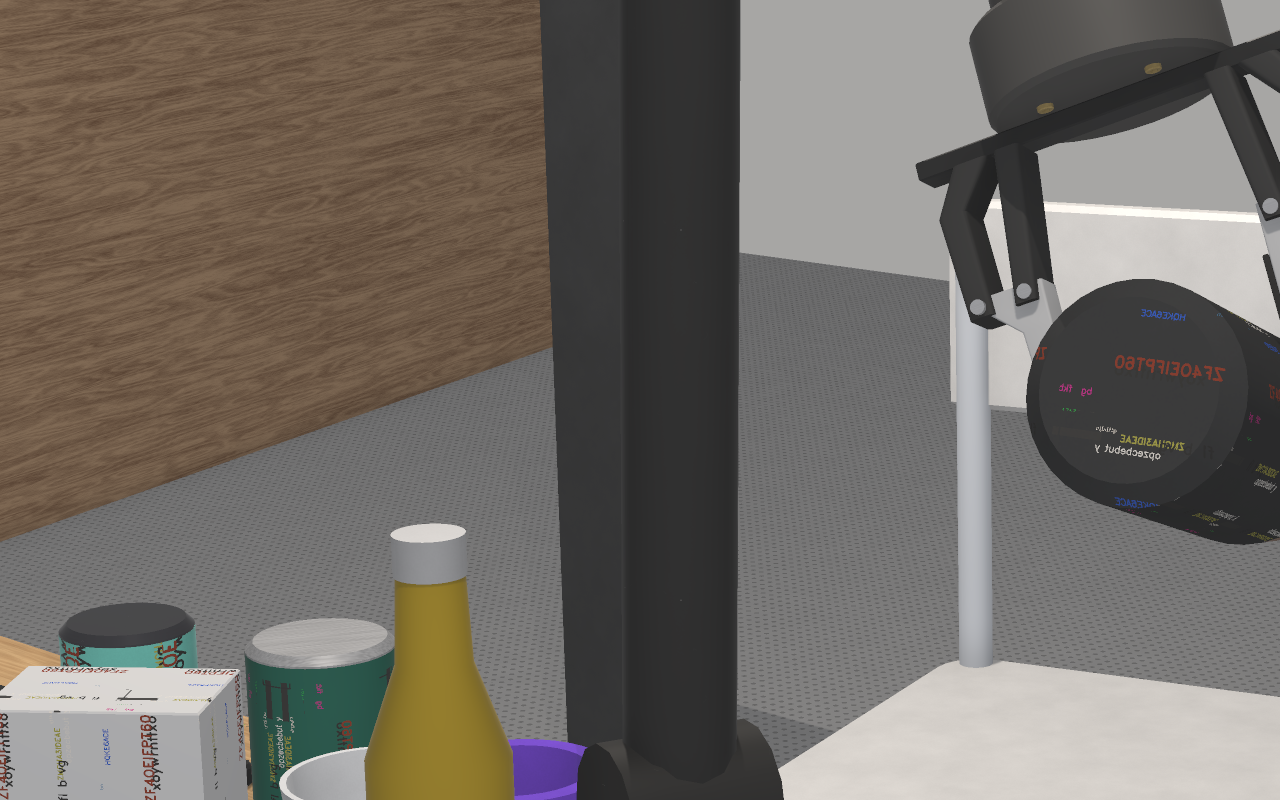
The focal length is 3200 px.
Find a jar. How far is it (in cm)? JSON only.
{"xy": [1162, 410], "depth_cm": 85.4}
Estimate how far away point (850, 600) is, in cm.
454.5
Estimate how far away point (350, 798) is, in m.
1.45
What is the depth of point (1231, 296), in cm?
249.5
